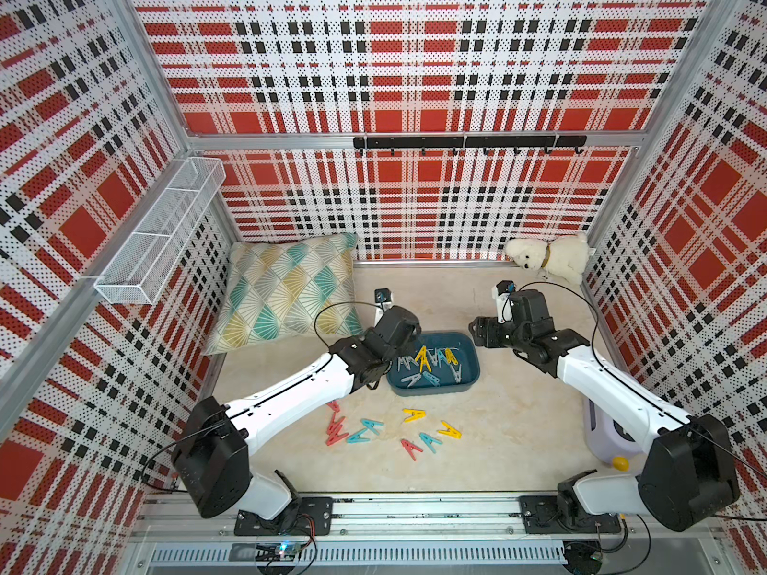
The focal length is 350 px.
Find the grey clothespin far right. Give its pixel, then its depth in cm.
(458, 374), 95.3 cm
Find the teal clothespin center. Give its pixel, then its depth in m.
(430, 440), 0.849 m
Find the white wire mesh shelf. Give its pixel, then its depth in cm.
(137, 272), 70.1 cm
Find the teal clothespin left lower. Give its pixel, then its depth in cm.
(353, 438), 84.8 cm
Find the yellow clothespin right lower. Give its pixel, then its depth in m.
(449, 430), 0.868 m
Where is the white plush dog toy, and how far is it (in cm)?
(567, 257), 115.8 cm
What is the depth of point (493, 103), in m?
0.864
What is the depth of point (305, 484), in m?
0.808
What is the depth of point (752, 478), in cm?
67.2
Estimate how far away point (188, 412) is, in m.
0.946
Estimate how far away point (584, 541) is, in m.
0.729
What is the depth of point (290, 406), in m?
0.478
